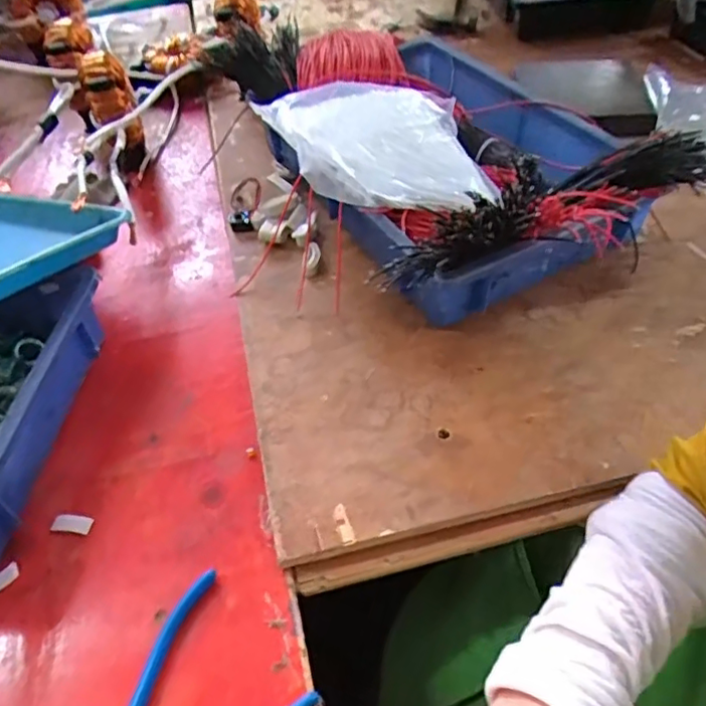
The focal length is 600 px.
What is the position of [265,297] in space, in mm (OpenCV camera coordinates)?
(-91, -58, 622)

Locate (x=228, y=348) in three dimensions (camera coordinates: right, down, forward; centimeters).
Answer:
(-12.2, -0.4, 59.1)

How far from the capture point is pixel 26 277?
1.680 feet

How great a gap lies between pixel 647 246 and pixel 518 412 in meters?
0.269

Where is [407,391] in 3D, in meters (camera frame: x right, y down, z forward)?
(0.048, 0.034, 0.533)

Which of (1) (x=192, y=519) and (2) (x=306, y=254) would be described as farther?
(2) (x=306, y=254)

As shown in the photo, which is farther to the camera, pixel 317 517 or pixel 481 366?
pixel 481 366

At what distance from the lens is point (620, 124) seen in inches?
30.55

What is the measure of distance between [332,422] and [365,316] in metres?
0.124

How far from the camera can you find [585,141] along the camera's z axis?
648 millimetres

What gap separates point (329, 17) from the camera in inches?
43.43

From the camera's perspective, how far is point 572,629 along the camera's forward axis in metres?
0.338

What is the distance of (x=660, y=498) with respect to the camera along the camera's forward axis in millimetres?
388

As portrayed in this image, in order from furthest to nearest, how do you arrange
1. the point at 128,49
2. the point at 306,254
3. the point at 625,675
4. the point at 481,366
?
the point at 128,49 > the point at 306,254 > the point at 481,366 > the point at 625,675

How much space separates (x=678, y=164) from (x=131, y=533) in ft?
1.870

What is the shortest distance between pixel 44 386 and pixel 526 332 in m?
0.428

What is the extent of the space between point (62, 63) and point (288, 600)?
0.781m

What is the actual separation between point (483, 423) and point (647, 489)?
14.0cm

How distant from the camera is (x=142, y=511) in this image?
48.5 centimetres

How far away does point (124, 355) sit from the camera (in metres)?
0.598

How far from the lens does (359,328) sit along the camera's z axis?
581mm

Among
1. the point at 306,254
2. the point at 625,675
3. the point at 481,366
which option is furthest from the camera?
the point at 306,254

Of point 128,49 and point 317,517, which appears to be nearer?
point 317,517
